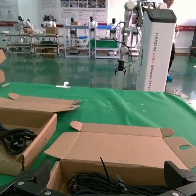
Tell me: the point at (120,190) or the point at (171,108), which is nearer the camera?
point at (120,190)
What's the distance from my viewpoint to the point at (20,34)? (in centimetres) Digits only.
495.3
Can you measure the point at (48,53) to the point at (179,89)? (in centimetres) Digits only.
396.4
Give me the depth of the point at (77,187). (in centimetres) Digits only.
27.0
Say how far the point at (1,155) is from the point at (120,190). (in centimetres) Digits only.
28.6
how far the point at (171,108) from the point at (77,187)
(in centimetres) Digits only.
46.5
